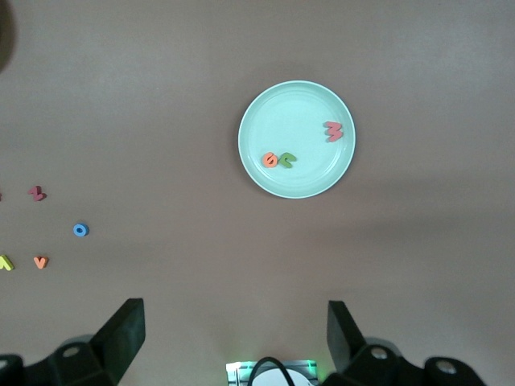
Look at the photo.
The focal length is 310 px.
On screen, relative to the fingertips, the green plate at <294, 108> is higher.
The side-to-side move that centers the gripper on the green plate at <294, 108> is 7.5 centimeters right.
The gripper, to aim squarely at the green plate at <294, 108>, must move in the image up.
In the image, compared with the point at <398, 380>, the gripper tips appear higher.
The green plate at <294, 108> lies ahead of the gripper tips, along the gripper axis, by 39.2 centimeters.
